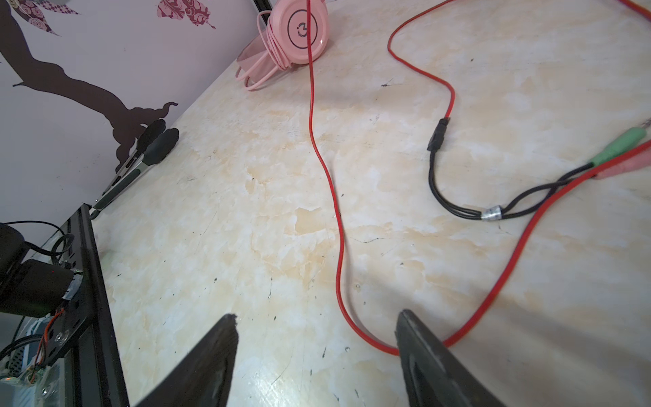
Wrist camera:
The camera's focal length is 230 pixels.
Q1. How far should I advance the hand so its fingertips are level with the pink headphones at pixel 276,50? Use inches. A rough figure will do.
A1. About 15 inches

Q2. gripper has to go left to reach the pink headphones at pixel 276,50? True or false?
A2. True

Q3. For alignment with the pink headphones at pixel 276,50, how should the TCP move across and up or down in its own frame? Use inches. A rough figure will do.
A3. Left by 2 inches, then up by 5 inches

